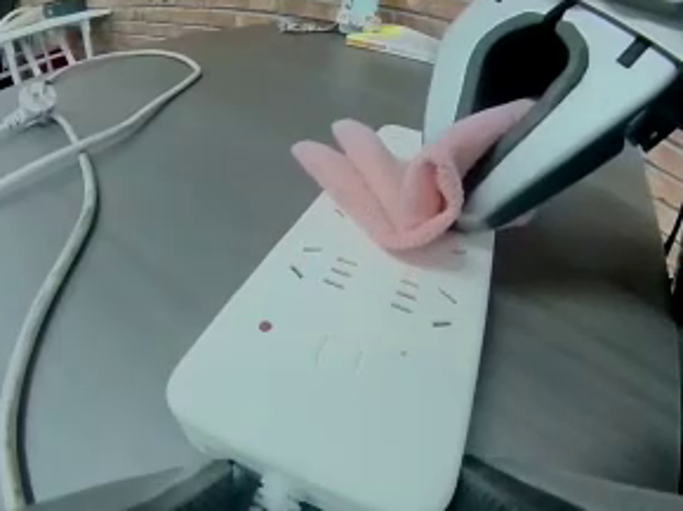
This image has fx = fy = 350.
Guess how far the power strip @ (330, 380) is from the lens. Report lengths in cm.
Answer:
About 10.2 cm.
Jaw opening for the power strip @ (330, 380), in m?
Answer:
Roughly 0.086 m.
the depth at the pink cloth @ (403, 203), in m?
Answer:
Around 0.135 m.
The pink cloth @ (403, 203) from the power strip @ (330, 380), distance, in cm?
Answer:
Looks like 7.4 cm.
